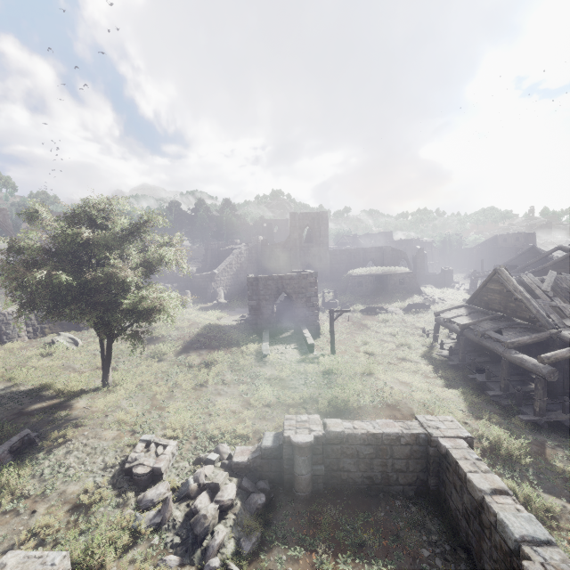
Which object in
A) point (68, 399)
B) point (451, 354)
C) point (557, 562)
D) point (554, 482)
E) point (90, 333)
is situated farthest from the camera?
point (90, 333)

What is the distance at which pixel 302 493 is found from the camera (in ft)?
30.0

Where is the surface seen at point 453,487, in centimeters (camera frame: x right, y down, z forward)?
(483, 580, 816)

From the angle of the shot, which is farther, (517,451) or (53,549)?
(517,451)

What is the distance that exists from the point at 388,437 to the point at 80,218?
15571 millimetres

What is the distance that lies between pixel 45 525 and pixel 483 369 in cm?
2204

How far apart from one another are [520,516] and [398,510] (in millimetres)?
3742

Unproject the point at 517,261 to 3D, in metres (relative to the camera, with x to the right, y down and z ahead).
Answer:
(32.89, -3.35, 40.41)

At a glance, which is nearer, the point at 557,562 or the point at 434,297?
the point at 557,562

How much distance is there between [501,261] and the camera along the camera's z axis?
70.9m

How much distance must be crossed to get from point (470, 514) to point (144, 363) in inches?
689

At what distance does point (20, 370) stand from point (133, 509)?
538 inches

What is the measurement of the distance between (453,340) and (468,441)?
56.8 feet

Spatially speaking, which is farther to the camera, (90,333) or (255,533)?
(90,333)

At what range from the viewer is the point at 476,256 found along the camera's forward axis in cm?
6150

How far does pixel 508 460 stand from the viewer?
1078 cm

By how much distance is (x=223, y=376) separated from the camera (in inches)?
664

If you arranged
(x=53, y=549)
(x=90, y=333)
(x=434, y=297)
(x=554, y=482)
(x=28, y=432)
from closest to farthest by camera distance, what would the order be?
(x=53, y=549) → (x=554, y=482) → (x=28, y=432) → (x=90, y=333) → (x=434, y=297)

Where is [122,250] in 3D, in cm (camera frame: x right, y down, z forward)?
(-790, -167, 1384)

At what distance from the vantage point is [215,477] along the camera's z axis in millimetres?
9094

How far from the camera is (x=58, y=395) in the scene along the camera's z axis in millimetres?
14141

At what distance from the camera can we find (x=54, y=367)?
56.5ft

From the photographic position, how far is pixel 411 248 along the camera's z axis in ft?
189
